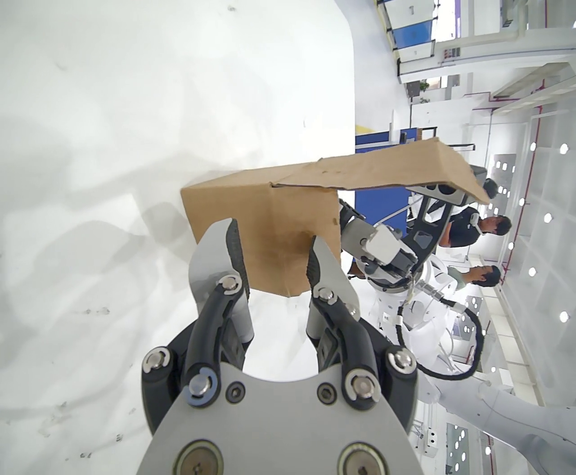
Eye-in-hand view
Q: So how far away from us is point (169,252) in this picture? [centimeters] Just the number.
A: 15
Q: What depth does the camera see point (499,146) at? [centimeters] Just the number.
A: 460
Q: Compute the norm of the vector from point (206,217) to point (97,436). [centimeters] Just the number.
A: 16
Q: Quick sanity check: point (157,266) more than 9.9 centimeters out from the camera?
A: Yes
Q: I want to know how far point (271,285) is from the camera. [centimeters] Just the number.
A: 14
